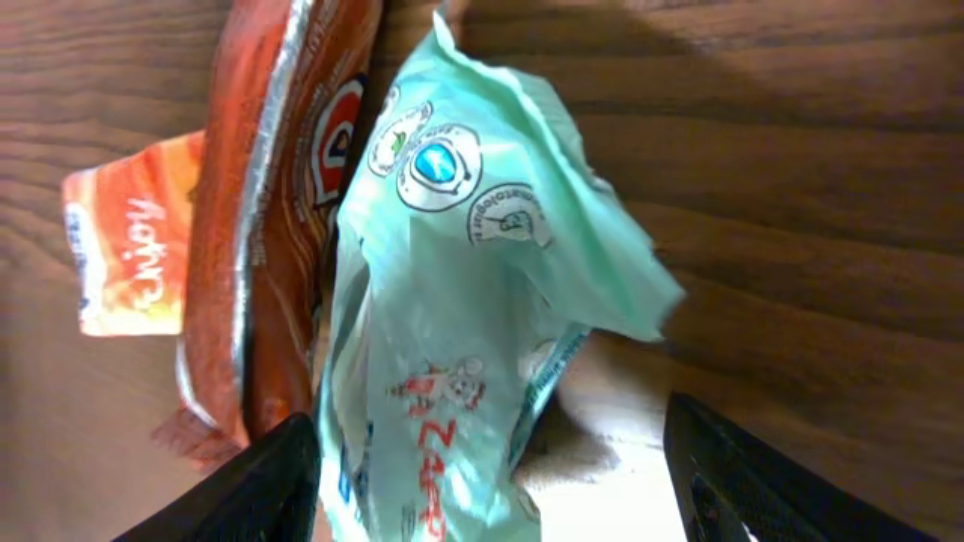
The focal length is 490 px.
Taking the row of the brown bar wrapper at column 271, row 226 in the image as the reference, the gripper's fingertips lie below it.
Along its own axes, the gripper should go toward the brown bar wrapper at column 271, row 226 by 4 cm to the left and 4 cm up.
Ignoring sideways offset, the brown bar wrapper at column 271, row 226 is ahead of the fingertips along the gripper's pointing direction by 2 cm.
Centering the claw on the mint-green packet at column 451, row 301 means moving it 0 cm to the left and 3 cm up.
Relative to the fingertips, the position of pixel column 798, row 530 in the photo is lower.
